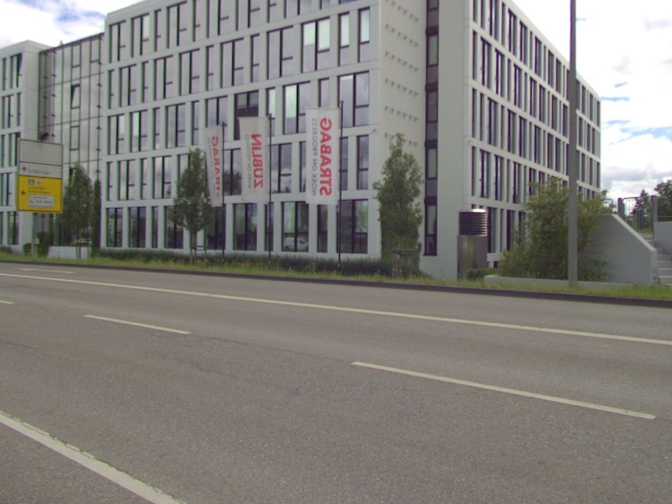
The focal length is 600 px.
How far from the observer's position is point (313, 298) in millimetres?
12741

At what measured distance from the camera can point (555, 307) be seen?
33.9 ft

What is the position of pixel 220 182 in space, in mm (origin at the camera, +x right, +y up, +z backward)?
(-5904, 3474, -30261)

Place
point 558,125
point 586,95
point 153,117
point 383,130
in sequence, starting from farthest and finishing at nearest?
point 586,95, point 558,125, point 153,117, point 383,130

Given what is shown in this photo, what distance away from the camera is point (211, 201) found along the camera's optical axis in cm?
3302

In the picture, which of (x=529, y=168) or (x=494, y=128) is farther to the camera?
(x=529, y=168)

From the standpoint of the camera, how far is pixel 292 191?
3571 cm

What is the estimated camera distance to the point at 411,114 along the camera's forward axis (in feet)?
118

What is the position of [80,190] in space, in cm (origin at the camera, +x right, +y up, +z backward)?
(-1685, 397, -3889)

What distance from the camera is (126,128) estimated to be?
1754 inches

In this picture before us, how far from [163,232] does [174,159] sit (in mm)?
5163

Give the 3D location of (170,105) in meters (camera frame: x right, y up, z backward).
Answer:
(-11.76, 10.15, -41.74)

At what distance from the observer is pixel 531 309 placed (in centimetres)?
1022

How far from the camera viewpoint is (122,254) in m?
43.2

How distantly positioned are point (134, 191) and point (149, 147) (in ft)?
11.1

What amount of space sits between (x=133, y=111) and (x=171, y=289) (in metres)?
33.0

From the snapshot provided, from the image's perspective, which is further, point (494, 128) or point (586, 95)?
point (586, 95)

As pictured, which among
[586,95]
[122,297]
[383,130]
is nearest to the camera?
[122,297]

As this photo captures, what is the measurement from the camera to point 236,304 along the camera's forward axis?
38.4 ft

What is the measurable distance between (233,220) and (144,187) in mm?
9120

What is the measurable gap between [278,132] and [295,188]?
12.1 ft

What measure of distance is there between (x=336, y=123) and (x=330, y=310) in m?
16.0

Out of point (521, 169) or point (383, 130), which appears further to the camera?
point (521, 169)
